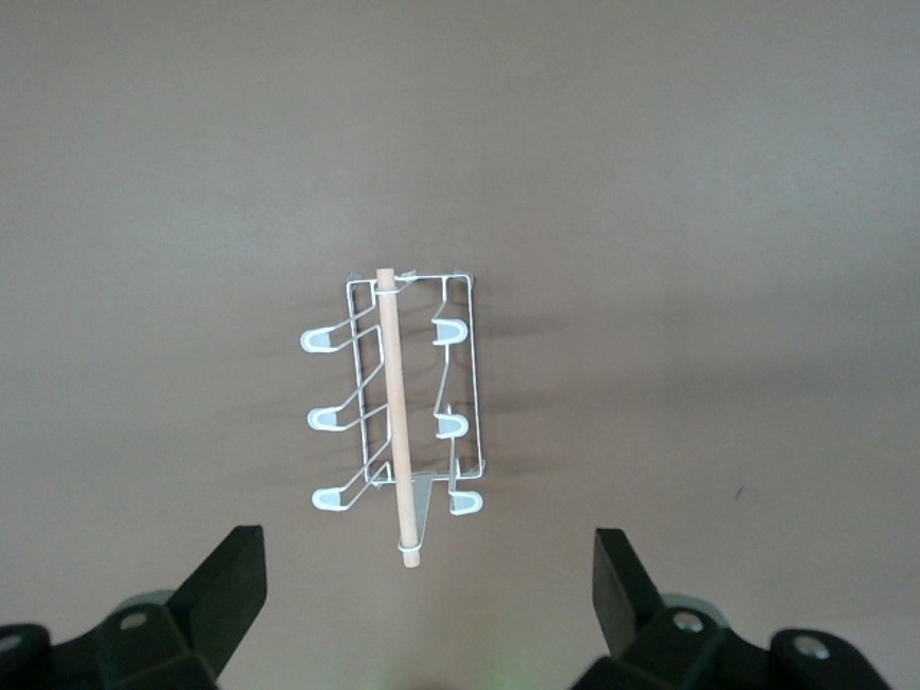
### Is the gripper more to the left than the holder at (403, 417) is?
no

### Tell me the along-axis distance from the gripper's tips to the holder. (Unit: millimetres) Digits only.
283

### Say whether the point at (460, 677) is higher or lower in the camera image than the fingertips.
lower

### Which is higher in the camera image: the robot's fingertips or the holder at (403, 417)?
the holder at (403, 417)

